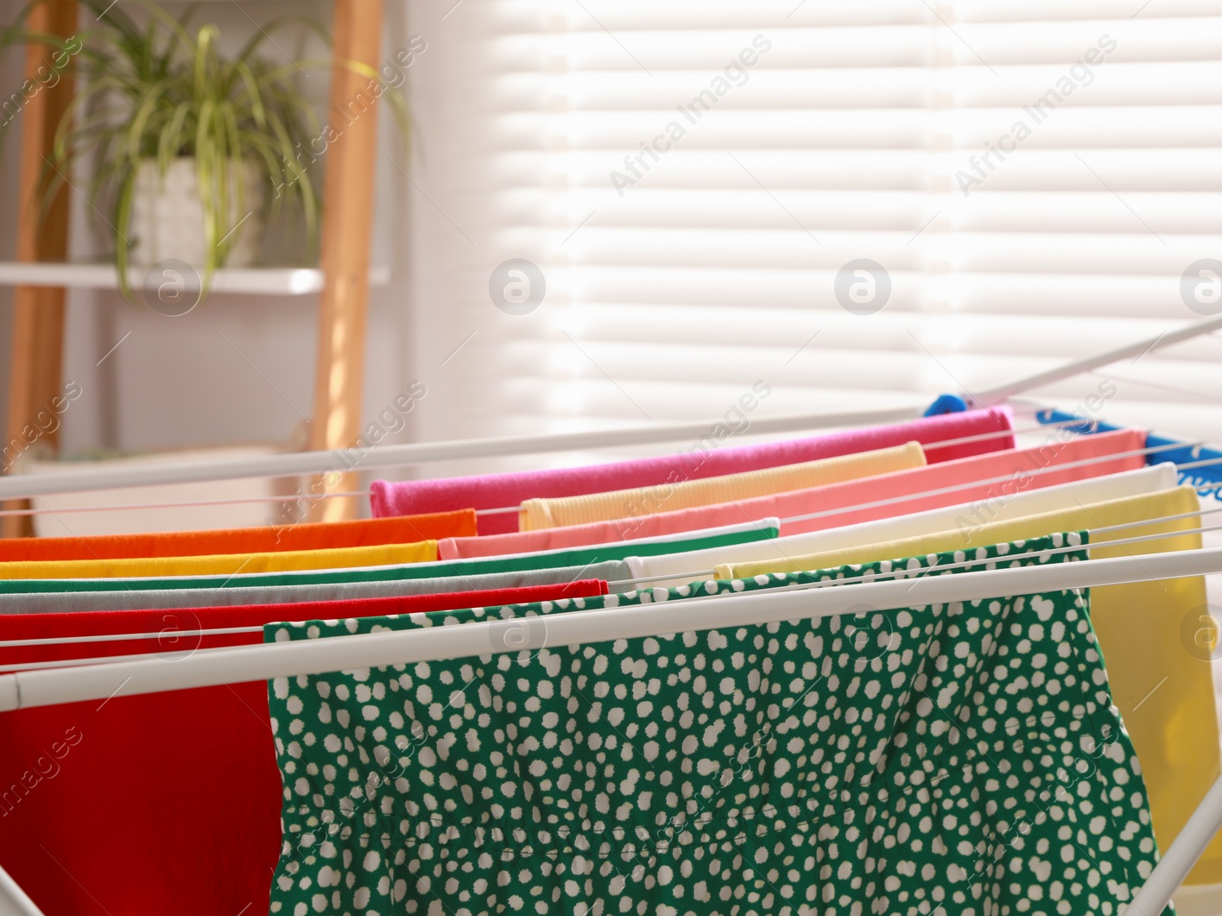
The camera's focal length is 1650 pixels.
Can you tell whether the white plant pot is broader than 17 centimeters?
no
quick check: the white plant pot or the magenta garment at <684, 467> closer to cam?
magenta garment
